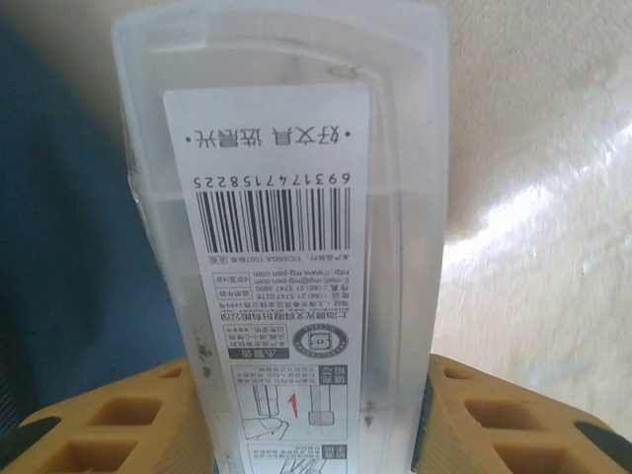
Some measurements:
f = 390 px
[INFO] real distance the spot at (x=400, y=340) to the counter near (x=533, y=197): 0.060 meters
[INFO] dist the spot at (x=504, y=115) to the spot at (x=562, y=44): 0.018 meters
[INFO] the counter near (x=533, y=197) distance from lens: 0.101 meters
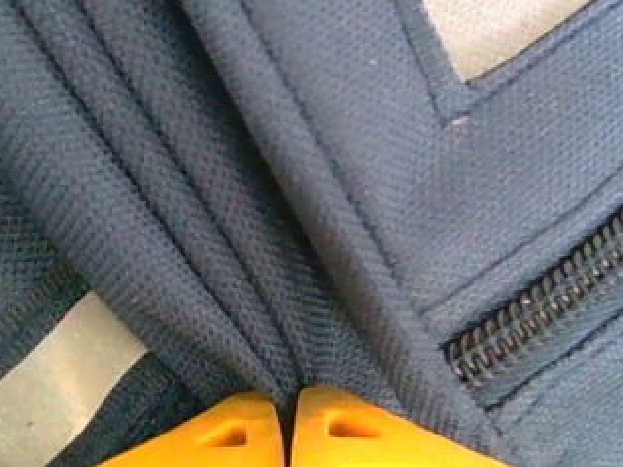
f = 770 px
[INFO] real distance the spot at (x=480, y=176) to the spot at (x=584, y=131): 0.017 meters
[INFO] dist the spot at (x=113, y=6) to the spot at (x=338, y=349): 0.048 meters
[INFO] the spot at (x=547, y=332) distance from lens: 0.105 meters
